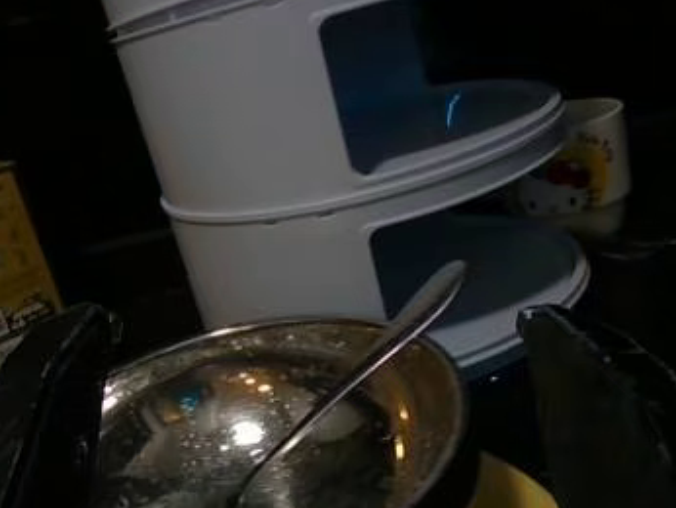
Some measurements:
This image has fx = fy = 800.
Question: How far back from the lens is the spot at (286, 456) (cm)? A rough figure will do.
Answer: Approx. 28 centimetres

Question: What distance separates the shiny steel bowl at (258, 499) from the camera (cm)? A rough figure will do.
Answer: Approx. 27 centimetres

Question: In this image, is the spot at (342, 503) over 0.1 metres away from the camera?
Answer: Yep

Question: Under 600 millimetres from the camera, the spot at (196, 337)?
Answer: Yep

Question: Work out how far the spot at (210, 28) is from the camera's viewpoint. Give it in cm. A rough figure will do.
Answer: Approx. 36 centimetres

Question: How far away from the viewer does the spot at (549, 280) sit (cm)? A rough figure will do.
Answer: Approx. 46 centimetres

